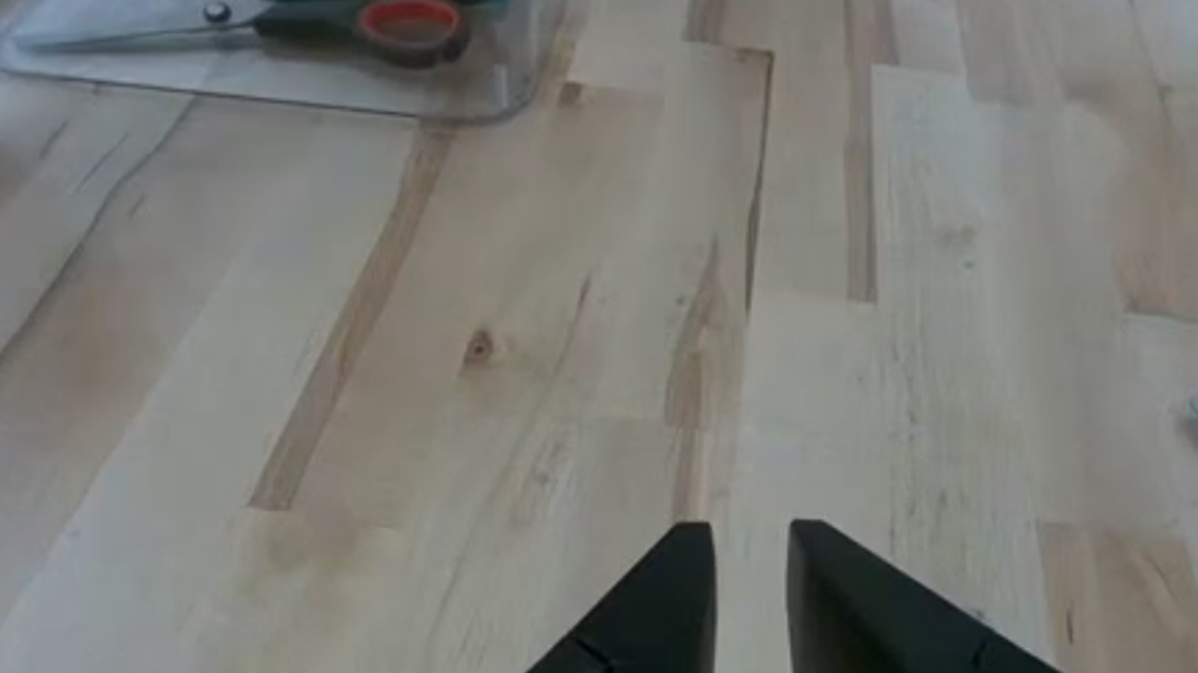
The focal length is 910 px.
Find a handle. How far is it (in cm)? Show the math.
Pixel: (414, 29)
Opposite edges: (258, 30), (467, 30)
Size in pixels = 467 - 258 = 209 px
True size ≈ 9.1 cm
Distance from the camera = focal length · true size / size in pixels = 910 · 9.1 / 209 = 39.6 cm
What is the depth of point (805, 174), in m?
0.352
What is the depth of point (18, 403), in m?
0.264
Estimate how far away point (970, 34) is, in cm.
42.8
